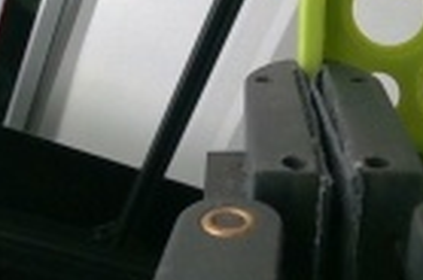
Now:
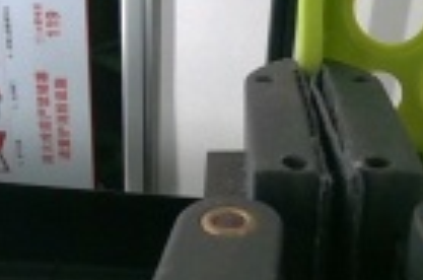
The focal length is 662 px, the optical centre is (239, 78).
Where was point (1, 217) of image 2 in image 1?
out of view
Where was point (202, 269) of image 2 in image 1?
on the gripper
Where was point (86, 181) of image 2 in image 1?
out of view
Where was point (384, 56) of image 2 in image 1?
on the gripper
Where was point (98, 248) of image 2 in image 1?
out of view
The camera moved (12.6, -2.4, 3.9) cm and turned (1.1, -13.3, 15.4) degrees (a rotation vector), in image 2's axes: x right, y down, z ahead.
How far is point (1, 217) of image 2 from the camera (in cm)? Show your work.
In image 1: out of view, so can't triangulate
Depth ≈ 120.0 cm
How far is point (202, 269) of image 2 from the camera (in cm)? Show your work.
In image 1: it moves with the camera, so can't triangulate
Depth ≈ 6.4 cm
